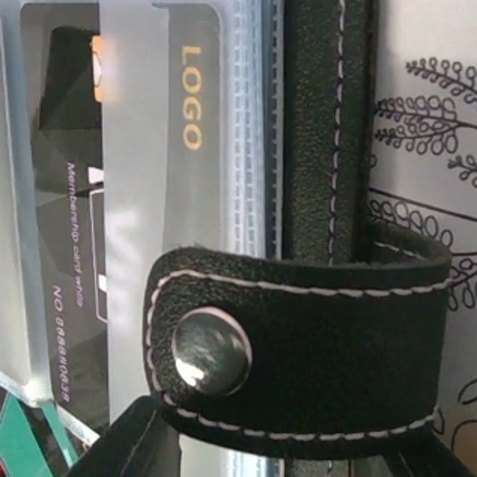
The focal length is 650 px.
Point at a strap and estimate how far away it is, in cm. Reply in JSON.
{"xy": [340, 324], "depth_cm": 6.7}
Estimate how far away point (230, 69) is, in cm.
8.8
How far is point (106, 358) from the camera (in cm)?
12.3
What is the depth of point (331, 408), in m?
0.069
